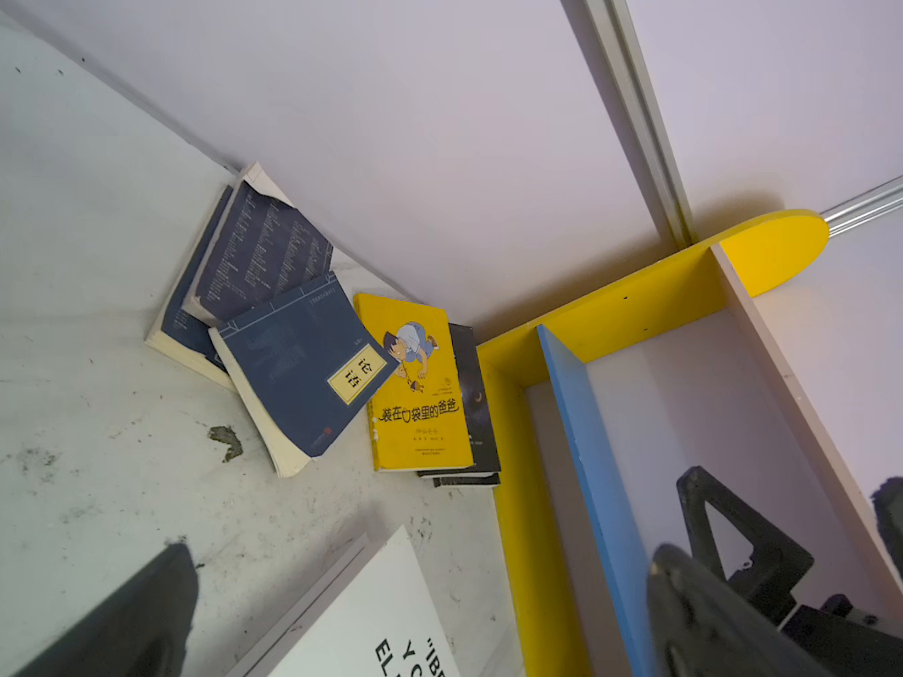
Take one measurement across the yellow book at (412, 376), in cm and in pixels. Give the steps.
True size: about 20.9 cm
Opposite edges: (404, 301), (424, 469)
Apparent size = sqrt((424 - 404)^2 + (469 - 301)^2) = 169 px
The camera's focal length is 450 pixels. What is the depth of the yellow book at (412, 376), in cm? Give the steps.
Depth = focal length * true size / apparent size = 450 * 20.9 / 169 = 55.7 cm
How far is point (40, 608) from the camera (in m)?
0.238
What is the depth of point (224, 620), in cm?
30.8
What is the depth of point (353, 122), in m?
0.501
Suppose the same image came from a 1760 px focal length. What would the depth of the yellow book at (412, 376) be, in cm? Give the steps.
Depth = focal length * true size / apparent size = 1760 * 20.9 / 169 = 217.7 cm
